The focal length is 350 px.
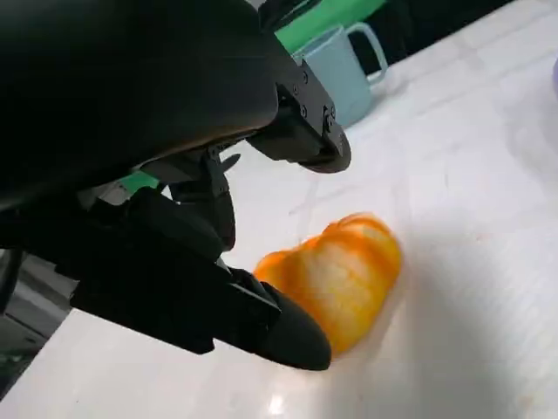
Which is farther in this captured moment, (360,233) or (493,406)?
(360,233)

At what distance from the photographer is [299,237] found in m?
0.307

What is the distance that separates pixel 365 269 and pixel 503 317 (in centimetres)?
6.6

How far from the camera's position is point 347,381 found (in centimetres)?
18.0

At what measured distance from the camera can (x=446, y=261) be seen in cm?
19.9

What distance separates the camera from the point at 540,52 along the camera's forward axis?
298 mm

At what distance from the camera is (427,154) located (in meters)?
0.285

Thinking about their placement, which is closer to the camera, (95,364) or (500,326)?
(500,326)

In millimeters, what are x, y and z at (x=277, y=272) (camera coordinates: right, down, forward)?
(-3, 35, 194)

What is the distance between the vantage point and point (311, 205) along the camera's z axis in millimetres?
337

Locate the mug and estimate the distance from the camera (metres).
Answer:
(349, 70), 0.375 metres

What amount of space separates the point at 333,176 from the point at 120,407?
0.280 meters

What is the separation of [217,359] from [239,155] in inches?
16.29

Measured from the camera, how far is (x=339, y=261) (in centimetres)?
18.5

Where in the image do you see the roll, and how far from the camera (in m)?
(343, 275), 0.181 m

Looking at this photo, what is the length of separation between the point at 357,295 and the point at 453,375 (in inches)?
2.16

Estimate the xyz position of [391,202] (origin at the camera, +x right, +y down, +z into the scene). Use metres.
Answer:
(0.084, -0.006, 0.267)

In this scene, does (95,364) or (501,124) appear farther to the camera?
(95,364)

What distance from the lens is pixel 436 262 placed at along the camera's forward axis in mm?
203
